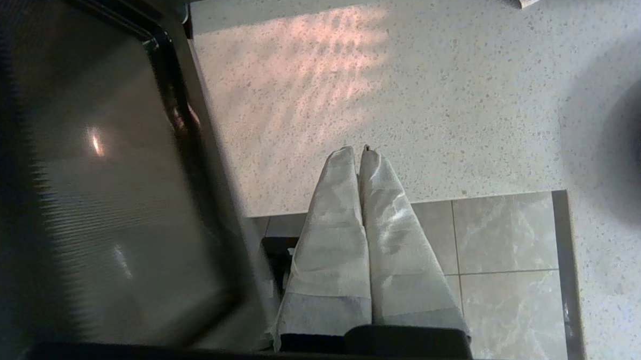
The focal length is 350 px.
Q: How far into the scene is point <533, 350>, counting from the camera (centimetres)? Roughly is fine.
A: 103 centimetres
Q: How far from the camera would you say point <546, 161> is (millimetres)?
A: 340 millimetres
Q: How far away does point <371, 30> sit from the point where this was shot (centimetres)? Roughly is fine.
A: 36 centimetres
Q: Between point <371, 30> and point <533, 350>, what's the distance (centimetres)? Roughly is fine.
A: 111 centimetres
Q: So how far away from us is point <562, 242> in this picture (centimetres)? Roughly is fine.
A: 35 centimetres
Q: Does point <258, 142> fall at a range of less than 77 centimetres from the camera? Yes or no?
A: Yes
